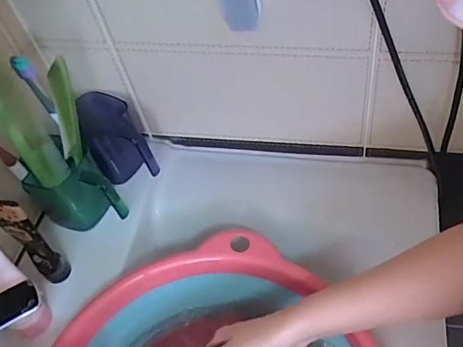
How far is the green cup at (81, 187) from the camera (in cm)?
56.4
